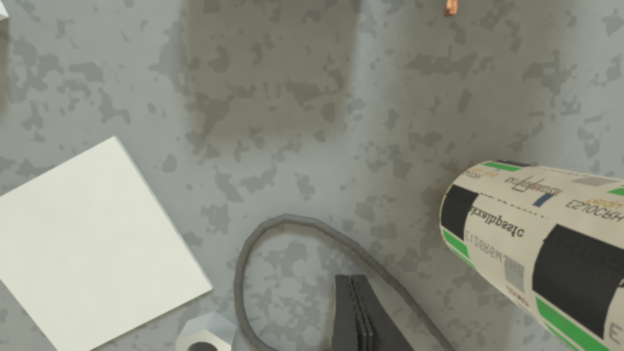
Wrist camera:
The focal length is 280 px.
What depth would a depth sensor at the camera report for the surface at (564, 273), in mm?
73

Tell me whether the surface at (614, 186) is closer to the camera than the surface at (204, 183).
Yes

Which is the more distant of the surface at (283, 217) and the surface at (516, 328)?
surface at (516, 328)

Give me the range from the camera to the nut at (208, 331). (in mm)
133

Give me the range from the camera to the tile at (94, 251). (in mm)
135

